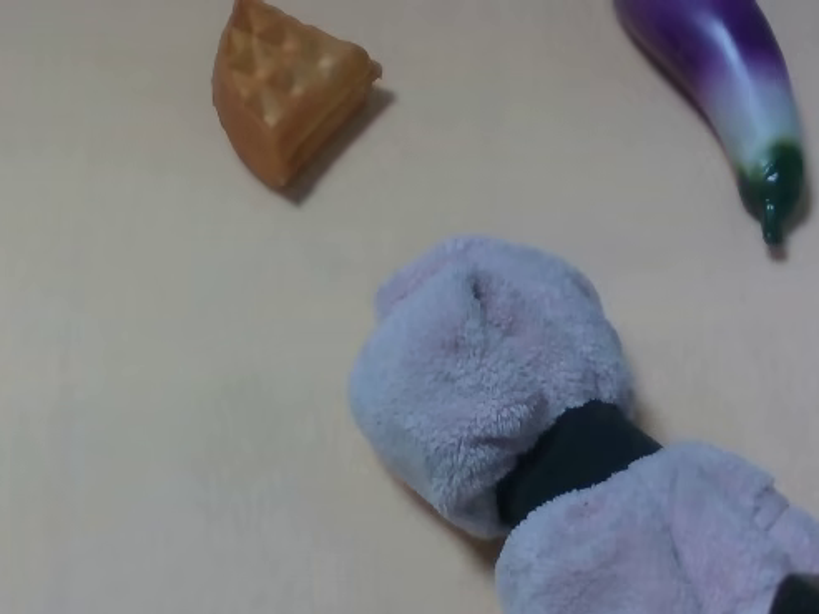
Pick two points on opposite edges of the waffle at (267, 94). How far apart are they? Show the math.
Physical size ≈ 6.5 cm
Endpoints: (215, 70), (340, 128)
Size in pixels = √((340 - 215)² + (128 - 70)²) = 138 px
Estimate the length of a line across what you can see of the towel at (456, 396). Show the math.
Physical size ≈ 9.7 cm
Endpoints: (386, 465), (581, 275)
Size in pixels = √((581 - 386)² + (465 - 275)²) = 272 px
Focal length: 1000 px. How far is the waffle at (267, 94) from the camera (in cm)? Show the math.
Depth = focal length × physical size / size in pixels = 1000 × 6.5 / 138 = 47.1 cm
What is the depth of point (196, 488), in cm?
40.0
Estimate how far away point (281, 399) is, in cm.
41.9
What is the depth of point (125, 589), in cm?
38.0
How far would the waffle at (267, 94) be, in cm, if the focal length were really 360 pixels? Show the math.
Depth = focal length × physical size / size in pixels = 360 × 6.5 / 138 = 17.0 cm
